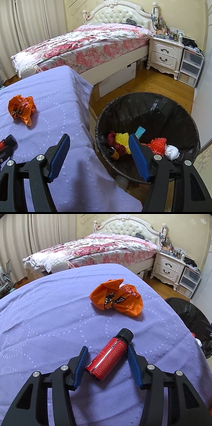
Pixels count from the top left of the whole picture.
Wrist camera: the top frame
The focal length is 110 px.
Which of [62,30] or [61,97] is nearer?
[61,97]

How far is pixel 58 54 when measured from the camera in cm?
59.2

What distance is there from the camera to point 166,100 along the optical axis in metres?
0.309

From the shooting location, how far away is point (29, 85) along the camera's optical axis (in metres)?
0.283

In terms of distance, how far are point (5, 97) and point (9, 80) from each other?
8.930 feet

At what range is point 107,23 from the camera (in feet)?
5.803

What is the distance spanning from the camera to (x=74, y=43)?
0.684 metres

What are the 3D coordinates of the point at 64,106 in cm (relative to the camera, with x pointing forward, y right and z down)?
(19.8, -7.8, 0.1)

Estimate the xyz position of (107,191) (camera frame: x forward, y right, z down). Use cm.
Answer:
(11.6, 0.4, 11.5)

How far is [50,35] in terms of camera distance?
7.213ft

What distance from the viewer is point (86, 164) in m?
0.121

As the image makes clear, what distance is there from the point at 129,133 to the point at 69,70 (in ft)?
0.903

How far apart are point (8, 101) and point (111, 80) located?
102.2cm

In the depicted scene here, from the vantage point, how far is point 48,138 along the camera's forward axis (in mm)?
148

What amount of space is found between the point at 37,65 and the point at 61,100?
18.81 inches

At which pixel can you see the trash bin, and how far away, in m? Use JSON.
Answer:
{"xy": [180, 107], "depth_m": 0.279}

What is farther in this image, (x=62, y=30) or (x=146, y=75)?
(x=62, y=30)

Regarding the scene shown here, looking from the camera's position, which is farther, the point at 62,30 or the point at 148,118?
the point at 62,30
